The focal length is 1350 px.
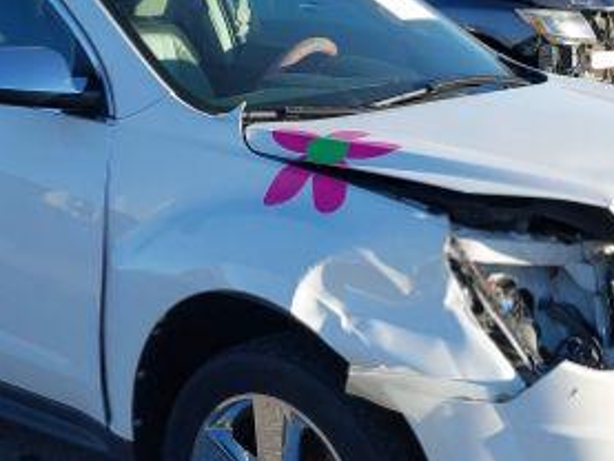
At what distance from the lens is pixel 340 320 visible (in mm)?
2969

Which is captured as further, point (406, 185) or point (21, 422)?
point (21, 422)

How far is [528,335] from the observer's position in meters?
2.91

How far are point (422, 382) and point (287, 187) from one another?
24.2 inches

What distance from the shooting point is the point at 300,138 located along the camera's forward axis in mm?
3265

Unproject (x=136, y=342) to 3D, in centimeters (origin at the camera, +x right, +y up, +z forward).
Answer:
(-44, -29, 347)

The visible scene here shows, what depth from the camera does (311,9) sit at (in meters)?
4.32

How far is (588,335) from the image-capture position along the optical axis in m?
2.94

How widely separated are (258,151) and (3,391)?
1.21m

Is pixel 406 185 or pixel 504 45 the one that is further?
pixel 504 45

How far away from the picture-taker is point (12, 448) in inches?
183

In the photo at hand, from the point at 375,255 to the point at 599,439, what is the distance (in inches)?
24.0

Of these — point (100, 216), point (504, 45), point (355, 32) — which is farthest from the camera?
point (504, 45)

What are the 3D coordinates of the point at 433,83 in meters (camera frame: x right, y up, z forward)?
(0.38, 0.44, 4.05)

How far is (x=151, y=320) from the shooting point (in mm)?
3407

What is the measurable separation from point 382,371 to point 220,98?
1.08 meters

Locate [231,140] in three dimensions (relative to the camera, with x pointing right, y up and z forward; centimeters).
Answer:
(-19, 22, 336)

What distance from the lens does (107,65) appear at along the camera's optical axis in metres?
3.64

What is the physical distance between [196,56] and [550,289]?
1306 millimetres

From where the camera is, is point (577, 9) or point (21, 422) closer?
point (21, 422)

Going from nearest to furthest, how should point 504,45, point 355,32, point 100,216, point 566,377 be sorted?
point 566,377
point 100,216
point 355,32
point 504,45

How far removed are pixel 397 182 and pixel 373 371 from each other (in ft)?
1.47

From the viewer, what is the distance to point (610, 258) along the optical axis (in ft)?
9.83
